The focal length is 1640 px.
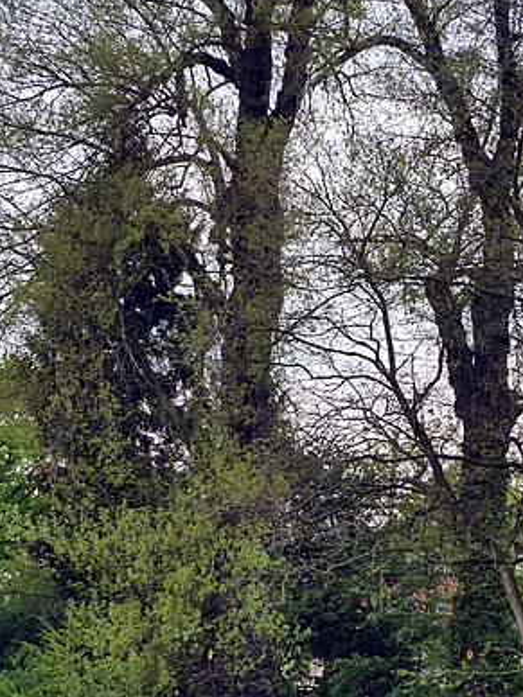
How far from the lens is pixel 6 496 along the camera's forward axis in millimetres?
61425

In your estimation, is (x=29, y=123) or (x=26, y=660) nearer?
(x=29, y=123)

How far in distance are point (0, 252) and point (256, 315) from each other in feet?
24.0

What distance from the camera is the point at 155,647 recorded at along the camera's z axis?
3011 centimetres

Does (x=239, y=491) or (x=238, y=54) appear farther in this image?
(x=238, y=54)

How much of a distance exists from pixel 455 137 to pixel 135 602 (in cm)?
1068

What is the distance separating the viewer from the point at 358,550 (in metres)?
26.7

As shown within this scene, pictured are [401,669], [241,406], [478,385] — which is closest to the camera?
[478,385]

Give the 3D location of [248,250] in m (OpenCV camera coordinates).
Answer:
(-0.23, -1.77, 29.67)

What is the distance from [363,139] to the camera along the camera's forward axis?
26019 millimetres

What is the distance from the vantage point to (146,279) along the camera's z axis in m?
33.4

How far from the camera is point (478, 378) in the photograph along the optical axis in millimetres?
25705

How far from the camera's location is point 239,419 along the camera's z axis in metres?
30.3

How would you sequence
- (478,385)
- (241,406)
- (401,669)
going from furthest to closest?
(401,669) > (241,406) > (478,385)

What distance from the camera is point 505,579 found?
25.0 metres

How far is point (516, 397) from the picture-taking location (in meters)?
24.8

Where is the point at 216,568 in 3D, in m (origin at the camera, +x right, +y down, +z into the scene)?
(-0.80, 3.93, 29.73)

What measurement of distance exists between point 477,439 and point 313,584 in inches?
381

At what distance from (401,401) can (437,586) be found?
4.53 meters

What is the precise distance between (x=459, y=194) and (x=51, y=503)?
11962 millimetres

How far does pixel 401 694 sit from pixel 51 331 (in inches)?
427

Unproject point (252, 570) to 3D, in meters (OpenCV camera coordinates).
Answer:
(-0.14, 3.61, 27.03)

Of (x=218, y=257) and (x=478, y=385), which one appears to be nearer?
(x=478, y=385)
